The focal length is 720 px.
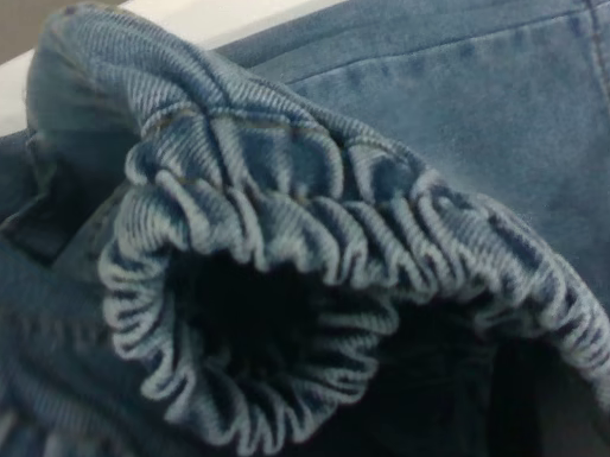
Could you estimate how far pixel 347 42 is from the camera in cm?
32.9

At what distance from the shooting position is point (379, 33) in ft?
1.097

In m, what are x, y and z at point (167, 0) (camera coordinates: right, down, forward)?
(-0.060, -0.099, 0.318)

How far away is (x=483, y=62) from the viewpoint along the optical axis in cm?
34.5

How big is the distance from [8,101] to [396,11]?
6.93 inches

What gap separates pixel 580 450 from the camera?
0.303 feet

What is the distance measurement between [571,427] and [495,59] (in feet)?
0.906

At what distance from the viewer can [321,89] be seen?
32.1 cm

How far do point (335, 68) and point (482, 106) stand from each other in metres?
0.073

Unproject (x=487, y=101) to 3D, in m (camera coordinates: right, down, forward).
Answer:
(0.085, -0.059, 0.343)

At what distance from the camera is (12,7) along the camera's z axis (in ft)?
1.005

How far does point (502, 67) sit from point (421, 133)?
54 millimetres

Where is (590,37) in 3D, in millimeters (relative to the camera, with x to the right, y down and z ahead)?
(139, -94, 361)

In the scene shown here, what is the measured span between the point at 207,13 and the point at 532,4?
157 mm

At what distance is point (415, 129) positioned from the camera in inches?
13.07

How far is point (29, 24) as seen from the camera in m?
0.308

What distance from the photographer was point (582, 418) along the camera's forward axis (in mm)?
100

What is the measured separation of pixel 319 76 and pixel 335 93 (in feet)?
0.033
